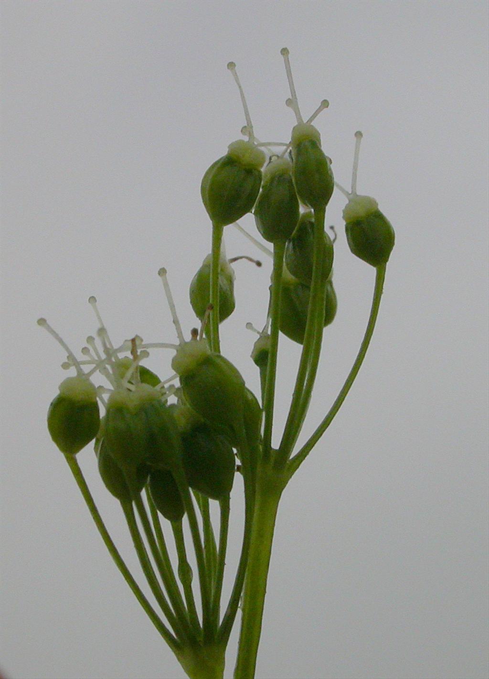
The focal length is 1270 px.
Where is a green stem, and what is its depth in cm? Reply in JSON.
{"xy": [308, 342], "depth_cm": 5.1}
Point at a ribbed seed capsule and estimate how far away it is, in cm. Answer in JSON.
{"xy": [366, 222], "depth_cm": 5.4}
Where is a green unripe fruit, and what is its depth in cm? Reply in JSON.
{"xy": [211, 388], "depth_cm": 4.8}
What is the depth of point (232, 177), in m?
0.053
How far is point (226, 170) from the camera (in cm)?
5.3
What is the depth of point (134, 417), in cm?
4.7
